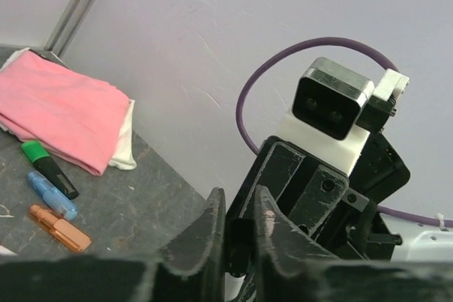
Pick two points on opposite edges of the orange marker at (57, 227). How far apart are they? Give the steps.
Real span ≈ 8.5 cm
Edge pixels: (30, 207), (86, 248)
Span in the image = √((86 - 30)² + (248 - 207)²) = 69 px
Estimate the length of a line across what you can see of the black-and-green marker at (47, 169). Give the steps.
Real span ≈ 10.7 cm
Edge pixels: (27, 141), (70, 199)
Span in the image = √((70 - 27)² + (199 - 141)²) = 72 px
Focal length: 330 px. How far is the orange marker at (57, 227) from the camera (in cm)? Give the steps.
Depth = focal length · real span / span in the image = 330 · 8.5 / 69 = 40.7 cm
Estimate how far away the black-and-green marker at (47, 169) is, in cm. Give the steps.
Depth = focal length · real span / span in the image = 330 · 10.7 / 72 = 49.0 cm
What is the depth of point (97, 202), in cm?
49.2
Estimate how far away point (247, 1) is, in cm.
63.2
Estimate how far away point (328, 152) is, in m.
0.220
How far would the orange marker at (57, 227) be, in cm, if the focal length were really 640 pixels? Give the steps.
Depth = focal length · real span / span in the image = 640 · 8.5 / 69 = 78.8 cm
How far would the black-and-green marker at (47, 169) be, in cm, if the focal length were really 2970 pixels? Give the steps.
Depth = focal length · real span / span in the image = 2970 · 10.7 / 72 = 441.4 cm
